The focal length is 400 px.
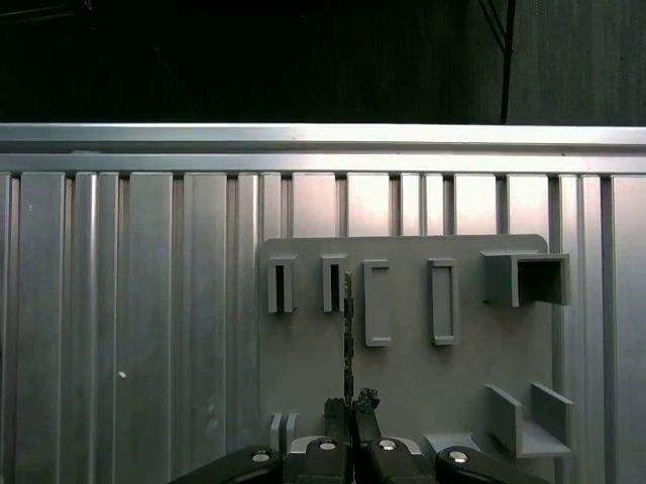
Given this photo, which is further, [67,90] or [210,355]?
[67,90]

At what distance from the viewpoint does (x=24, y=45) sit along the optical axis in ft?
3.646

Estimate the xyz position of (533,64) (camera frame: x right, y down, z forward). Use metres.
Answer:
(0.608, -0.526, 1.135)

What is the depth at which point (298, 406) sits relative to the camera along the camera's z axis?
28.2cm

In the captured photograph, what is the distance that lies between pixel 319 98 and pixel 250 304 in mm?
946

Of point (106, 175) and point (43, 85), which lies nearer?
point (106, 175)

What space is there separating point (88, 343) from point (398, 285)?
226mm

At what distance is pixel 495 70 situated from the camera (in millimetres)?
1128

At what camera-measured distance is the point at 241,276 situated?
28.9cm

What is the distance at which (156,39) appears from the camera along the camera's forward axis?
3.661 feet

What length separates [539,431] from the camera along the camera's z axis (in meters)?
0.267

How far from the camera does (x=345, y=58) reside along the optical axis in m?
1.120

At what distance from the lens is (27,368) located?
28.4 centimetres

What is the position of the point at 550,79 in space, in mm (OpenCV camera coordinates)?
(657, -482, 1135)

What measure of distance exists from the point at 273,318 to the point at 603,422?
254 mm

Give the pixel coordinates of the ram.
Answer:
(349, 327)

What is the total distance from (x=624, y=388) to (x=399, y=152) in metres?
0.241

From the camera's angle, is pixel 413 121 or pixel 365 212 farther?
pixel 413 121
